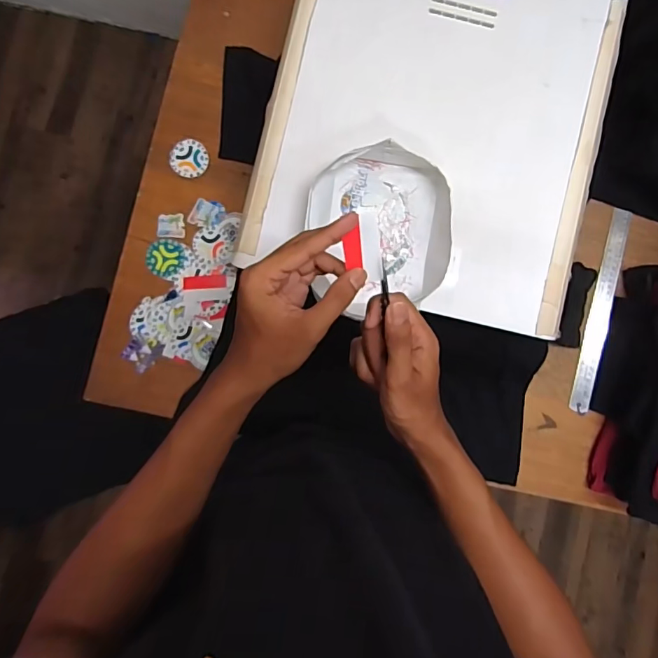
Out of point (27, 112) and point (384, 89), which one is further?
point (27, 112)

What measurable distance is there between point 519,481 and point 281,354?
53.5 cm

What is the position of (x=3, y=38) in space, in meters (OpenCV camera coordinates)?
(-1.052, -0.949, 1.554)

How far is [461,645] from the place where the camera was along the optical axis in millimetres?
311

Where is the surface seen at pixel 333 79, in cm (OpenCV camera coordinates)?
(0.6, -30.2, 54.1)

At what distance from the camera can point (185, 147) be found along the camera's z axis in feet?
2.36

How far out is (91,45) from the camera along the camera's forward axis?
61.07 inches

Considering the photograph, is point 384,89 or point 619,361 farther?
point 619,361

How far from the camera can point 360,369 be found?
1.402 feet

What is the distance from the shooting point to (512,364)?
661 mm

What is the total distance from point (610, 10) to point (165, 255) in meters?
0.69

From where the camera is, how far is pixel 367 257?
0.38m

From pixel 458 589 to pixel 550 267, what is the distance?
0.36 metres

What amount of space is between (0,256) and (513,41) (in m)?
1.62

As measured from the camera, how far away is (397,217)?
1.773 feet

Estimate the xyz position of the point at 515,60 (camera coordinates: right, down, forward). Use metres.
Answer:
(0.227, -0.327, 0.521)

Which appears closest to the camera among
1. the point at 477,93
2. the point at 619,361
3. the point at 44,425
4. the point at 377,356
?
the point at 377,356

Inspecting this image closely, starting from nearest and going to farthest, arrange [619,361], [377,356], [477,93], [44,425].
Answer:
[377,356], [477,93], [619,361], [44,425]

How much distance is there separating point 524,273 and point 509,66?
0.25 meters

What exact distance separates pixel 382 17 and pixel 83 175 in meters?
1.35

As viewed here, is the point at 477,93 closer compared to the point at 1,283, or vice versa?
the point at 477,93

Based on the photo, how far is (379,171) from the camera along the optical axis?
1.768ft

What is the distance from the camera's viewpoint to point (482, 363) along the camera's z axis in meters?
0.69
